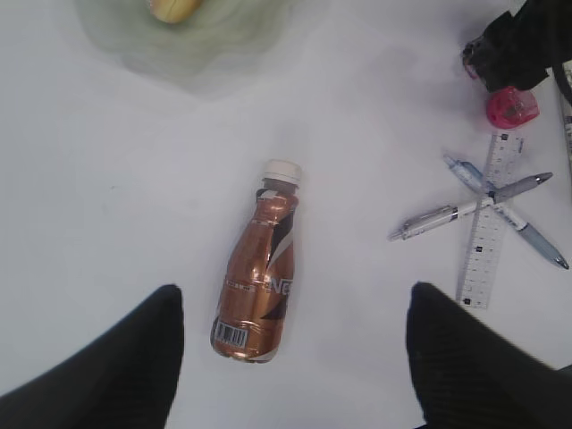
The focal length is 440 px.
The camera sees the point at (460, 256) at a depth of 407 mm.
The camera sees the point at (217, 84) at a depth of 416 mm.
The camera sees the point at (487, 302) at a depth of 404 mm.
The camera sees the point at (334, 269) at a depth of 406 mm.
